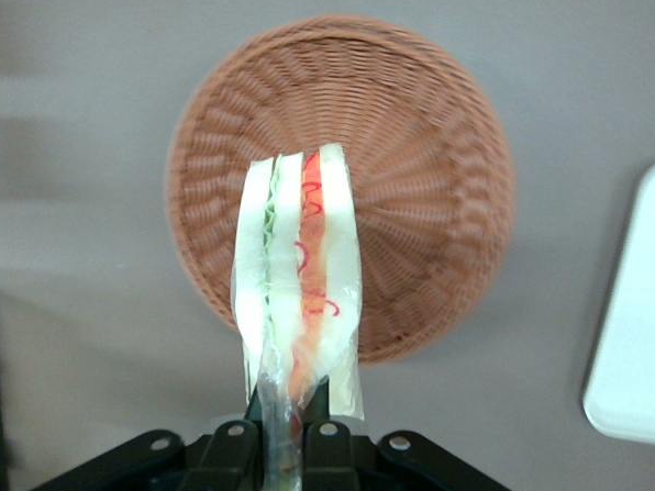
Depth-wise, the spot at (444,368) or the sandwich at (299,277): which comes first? sandwich at (299,277)
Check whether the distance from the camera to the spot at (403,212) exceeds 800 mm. no
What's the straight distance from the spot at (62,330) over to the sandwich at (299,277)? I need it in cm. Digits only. 45.5
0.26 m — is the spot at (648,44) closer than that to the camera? no
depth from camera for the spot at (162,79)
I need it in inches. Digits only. 16.4
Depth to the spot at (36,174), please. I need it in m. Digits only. 0.457
